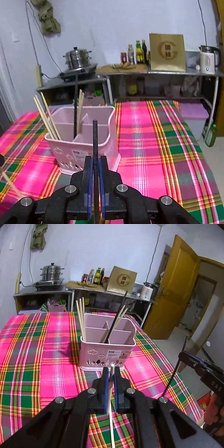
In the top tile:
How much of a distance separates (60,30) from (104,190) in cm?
181.1

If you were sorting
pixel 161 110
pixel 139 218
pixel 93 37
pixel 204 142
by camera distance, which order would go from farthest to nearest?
pixel 93 37 → pixel 204 142 → pixel 161 110 → pixel 139 218

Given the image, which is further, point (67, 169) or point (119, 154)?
point (119, 154)

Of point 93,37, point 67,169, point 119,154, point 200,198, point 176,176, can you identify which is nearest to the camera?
point 200,198

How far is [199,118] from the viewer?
3.838 ft

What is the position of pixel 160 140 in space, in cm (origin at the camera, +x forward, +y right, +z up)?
(39.8, 14.5, -8.0)

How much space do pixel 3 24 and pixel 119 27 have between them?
1155mm

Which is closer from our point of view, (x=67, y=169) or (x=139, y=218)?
(x=139, y=218)

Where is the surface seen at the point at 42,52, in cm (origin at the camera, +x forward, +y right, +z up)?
(134.2, -74.3, 68.0)

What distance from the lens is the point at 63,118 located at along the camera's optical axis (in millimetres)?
349

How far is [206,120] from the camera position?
1.204m

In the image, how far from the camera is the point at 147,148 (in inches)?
14.69

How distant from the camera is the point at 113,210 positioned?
57 mm

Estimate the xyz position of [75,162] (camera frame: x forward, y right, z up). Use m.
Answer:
(0.293, -0.079, -0.110)

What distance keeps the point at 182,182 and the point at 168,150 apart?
111mm

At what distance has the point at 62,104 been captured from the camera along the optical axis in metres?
1.465

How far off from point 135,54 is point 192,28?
29.97 inches

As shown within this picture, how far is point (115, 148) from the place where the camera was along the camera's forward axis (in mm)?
323

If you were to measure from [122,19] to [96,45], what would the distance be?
16.62 inches

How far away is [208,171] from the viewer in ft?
0.867

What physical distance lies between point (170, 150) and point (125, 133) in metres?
0.156

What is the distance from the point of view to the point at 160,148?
1.204 feet

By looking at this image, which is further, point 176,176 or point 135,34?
point 135,34
